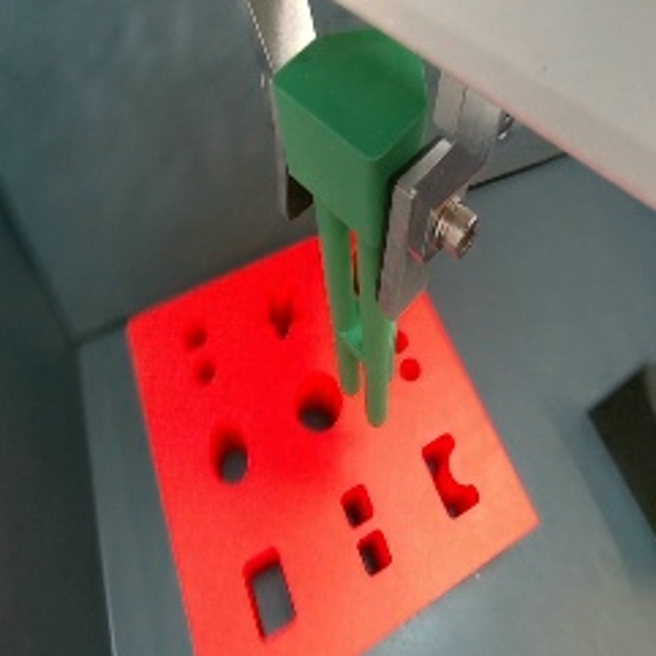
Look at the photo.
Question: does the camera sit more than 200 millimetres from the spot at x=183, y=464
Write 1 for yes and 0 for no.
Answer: 1

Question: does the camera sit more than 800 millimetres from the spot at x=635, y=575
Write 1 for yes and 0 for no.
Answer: 0

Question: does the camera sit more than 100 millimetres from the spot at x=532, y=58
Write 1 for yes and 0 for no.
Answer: 0

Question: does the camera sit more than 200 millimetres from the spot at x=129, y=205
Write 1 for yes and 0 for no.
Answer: 1

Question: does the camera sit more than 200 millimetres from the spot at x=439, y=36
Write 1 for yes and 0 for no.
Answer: 0

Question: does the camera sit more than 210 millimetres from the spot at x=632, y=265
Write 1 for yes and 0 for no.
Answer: 1

